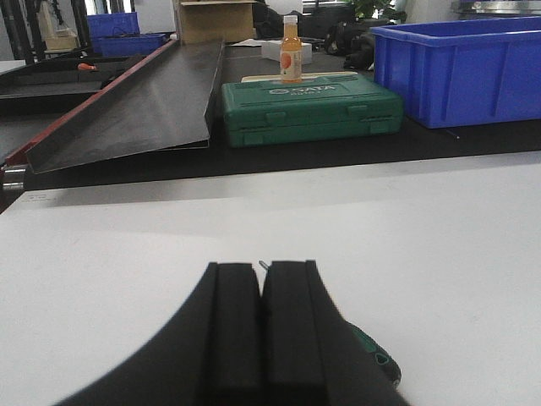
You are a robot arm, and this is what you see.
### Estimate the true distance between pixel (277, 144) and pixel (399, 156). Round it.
23 centimeters.

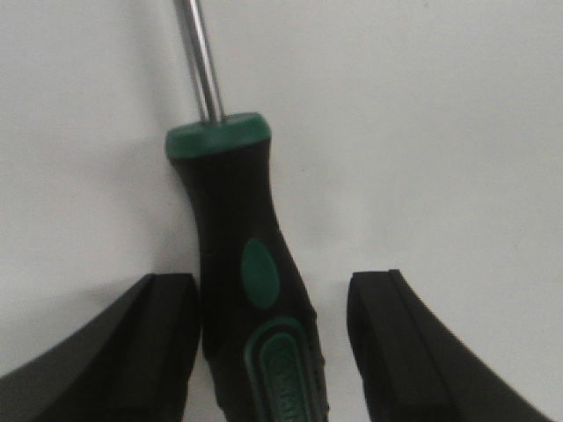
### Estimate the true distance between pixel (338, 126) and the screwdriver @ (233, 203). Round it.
5 centimeters.

